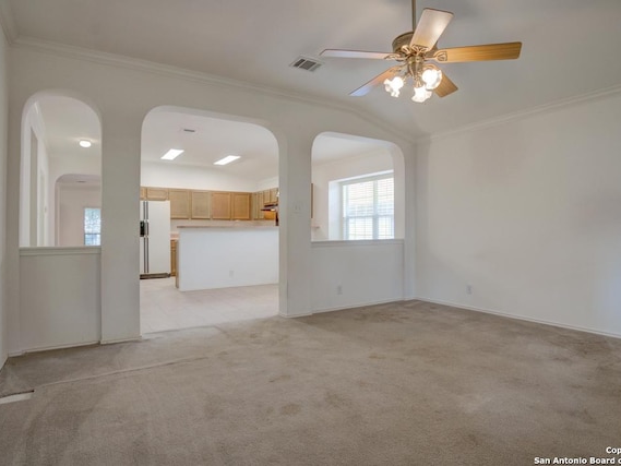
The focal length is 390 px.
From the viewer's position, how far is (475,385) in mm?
2512

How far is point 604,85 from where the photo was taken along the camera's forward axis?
3547mm

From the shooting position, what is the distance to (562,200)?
3.96 metres

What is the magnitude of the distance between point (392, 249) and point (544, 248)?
75.1 inches

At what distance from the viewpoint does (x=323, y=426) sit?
2034 millimetres

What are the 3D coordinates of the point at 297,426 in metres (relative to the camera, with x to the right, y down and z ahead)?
(-0.07, 1.01, 2.04)

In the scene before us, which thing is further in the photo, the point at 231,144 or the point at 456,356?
the point at 231,144

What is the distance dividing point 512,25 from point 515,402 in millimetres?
2739

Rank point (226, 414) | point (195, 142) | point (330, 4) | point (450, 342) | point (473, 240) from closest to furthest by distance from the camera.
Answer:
point (226, 414)
point (330, 4)
point (450, 342)
point (473, 240)
point (195, 142)

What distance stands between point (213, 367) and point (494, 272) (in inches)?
136

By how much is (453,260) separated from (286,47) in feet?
11.1

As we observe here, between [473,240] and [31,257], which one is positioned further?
[473,240]

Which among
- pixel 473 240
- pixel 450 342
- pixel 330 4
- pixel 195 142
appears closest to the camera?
pixel 330 4

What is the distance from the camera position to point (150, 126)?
5.81 m

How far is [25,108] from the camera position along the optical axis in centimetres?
323

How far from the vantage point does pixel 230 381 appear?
2648 mm

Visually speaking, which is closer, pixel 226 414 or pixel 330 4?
pixel 226 414

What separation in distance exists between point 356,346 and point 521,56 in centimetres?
296

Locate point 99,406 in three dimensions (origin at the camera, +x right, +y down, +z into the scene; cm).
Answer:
(-121, 100, 229)

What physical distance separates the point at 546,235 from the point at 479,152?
1304 mm

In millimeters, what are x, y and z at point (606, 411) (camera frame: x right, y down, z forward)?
(1666, 1008, 2116)

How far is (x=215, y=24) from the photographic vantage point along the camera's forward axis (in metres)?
3.05

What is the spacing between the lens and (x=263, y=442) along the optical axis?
1.89 m
